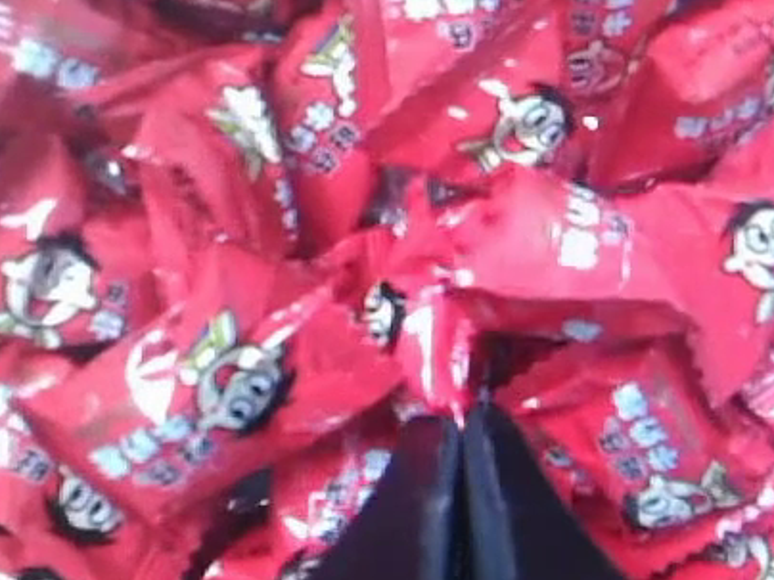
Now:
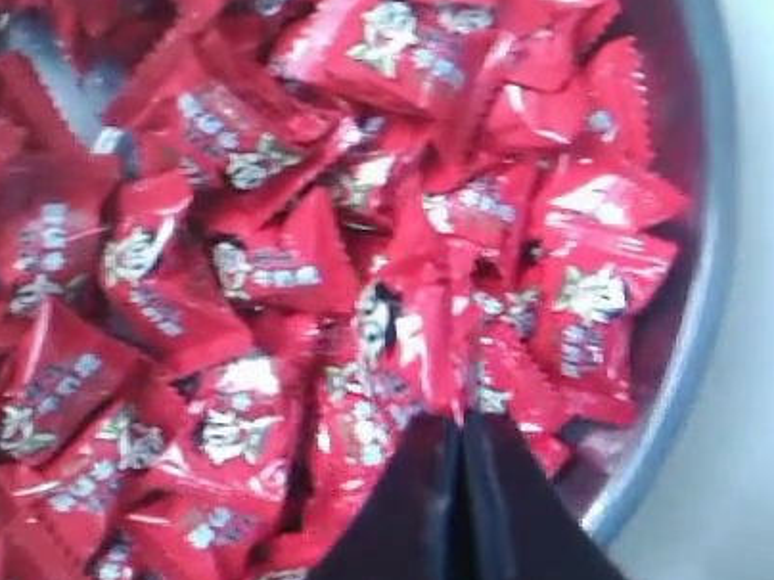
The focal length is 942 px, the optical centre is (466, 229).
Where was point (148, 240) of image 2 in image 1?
hidden
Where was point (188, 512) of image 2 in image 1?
out of view
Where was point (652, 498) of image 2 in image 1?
out of view
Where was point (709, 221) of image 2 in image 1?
out of view
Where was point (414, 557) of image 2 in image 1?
on the gripper
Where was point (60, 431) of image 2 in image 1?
out of view
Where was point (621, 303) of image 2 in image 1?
out of view
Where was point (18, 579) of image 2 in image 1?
out of view
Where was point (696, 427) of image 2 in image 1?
out of view
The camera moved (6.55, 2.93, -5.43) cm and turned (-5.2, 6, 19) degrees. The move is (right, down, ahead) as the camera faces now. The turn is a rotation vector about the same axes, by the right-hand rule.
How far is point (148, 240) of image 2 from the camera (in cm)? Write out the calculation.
In image 1: hidden, so can't triangulate
Depth by eye ≈ 19.0 cm
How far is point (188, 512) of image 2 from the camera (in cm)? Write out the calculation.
In image 1: out of view, so can't triangulate
Depth by eye ≈ 19.9 cm
